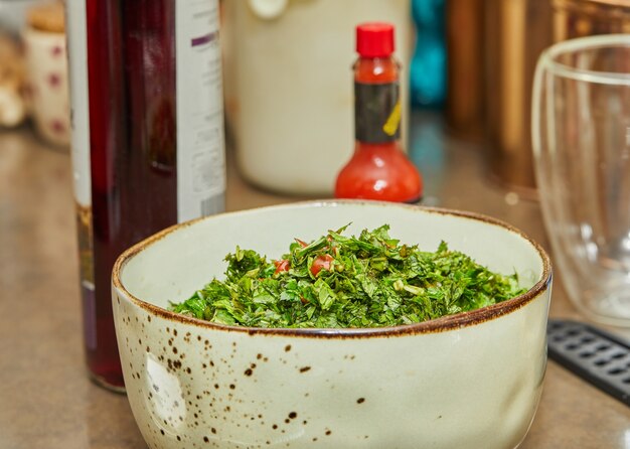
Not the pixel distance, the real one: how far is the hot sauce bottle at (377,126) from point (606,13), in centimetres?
19.9 centimeters
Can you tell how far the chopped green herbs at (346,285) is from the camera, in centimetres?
77.4 centimeters
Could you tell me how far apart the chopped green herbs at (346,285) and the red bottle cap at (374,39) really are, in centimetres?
16.1 centimeters
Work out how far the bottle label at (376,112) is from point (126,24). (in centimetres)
13.6 centimeters
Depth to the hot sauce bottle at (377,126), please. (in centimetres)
89.9 centimeters
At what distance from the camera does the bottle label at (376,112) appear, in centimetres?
89.7 centimeters
